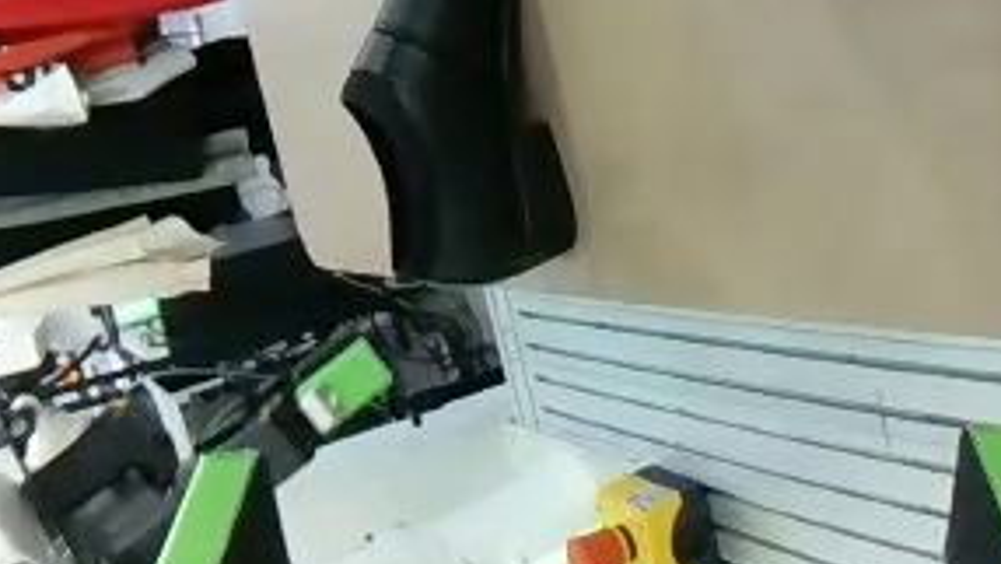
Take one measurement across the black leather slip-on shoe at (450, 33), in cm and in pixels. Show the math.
True size ~ 8.5 cm
Edge pixels: (362, 53), (519, 19)
Size in the image = sqrt((519 - 362)**2 + (53 - 19)**2) = 161 px
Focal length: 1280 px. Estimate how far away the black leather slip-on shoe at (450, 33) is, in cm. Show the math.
Depth = focal length * true size / size in the image = 1280 * 8.5 / 161 = 67.6 cm
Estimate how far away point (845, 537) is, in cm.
77.3
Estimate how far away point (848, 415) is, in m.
0.745
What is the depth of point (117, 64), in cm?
209.4
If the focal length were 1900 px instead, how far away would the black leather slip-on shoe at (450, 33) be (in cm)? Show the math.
Depth = focal length * true size / size in the image = 1900 * 8.5 / 161 = 100.3 cm
